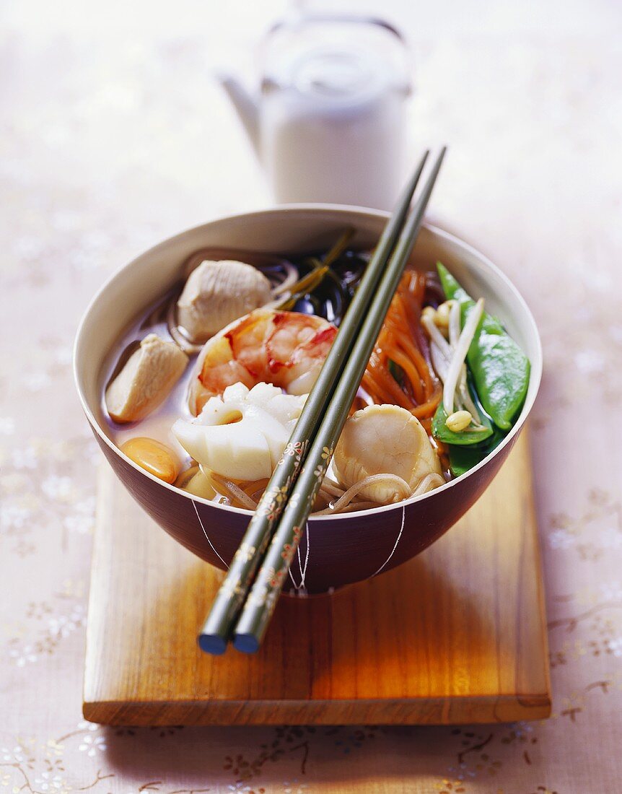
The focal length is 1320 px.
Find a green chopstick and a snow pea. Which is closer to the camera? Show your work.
Green chopstick: pixel (325, 445), depth: about 41.8 cm
Snow pea: pixel (492, 359), depth: about 47.8 cm
Depths: 41.8 < 47.8
Answer: green chopstick
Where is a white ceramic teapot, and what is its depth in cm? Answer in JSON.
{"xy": [329, 110], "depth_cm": 60.9}
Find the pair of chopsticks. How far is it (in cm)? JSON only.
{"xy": [313, 441], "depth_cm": 42.6}
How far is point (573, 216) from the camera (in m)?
0.670
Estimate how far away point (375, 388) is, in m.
0.480
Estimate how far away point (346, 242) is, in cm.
52.8
